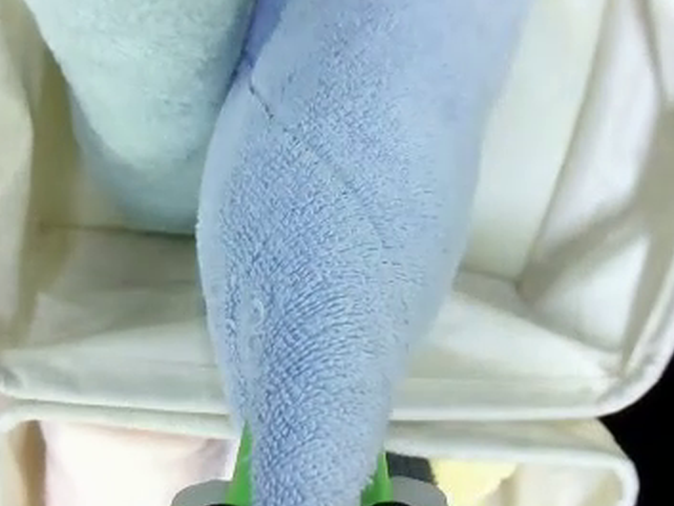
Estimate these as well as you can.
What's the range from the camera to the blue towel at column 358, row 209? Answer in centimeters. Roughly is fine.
13 centimeters
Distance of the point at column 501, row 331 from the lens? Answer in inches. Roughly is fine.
11 inches
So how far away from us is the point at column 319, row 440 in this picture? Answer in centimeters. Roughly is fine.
11 centimeters
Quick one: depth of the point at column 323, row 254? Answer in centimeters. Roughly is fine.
12 centimeters
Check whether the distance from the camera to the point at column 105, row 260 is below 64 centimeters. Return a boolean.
True
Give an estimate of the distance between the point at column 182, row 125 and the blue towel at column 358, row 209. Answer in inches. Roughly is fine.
5 inches
